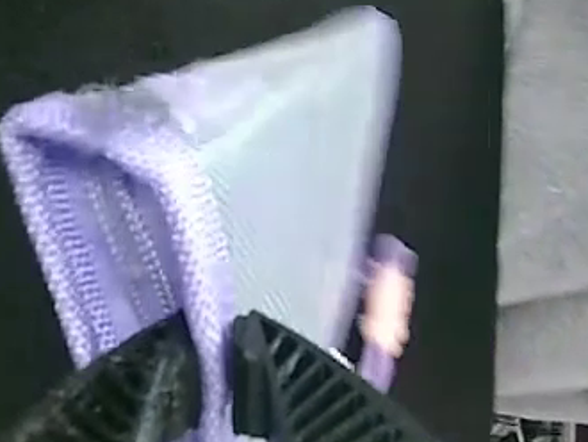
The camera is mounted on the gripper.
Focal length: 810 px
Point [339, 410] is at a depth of 0.11 meters.
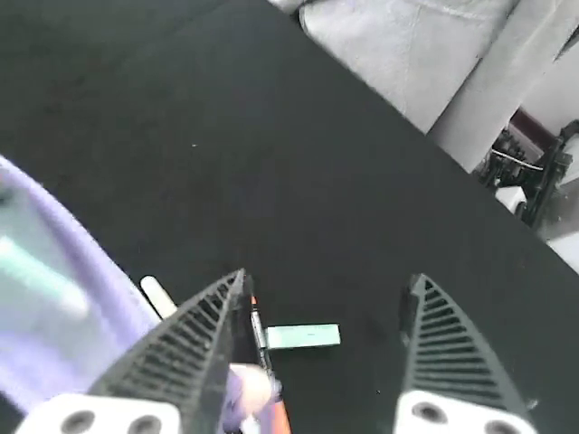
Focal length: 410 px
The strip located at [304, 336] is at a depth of 0.33 meters.
